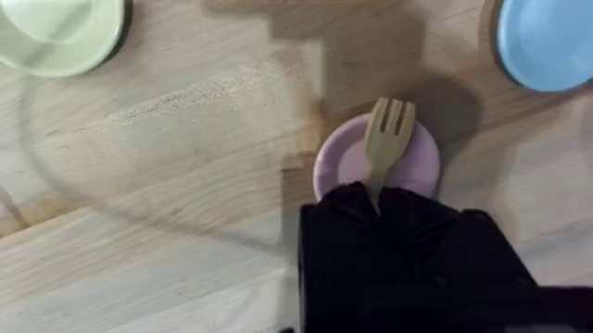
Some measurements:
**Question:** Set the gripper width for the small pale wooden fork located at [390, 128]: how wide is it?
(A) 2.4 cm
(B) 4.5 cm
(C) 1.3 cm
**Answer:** A

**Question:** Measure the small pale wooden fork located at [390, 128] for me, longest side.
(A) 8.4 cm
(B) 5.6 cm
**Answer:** B

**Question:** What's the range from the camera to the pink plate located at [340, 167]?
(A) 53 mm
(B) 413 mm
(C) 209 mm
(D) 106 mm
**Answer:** C

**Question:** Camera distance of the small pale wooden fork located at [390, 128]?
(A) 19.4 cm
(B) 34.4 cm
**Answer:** A

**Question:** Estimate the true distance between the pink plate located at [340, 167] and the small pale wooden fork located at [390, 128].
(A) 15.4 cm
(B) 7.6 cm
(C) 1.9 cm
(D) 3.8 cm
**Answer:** D

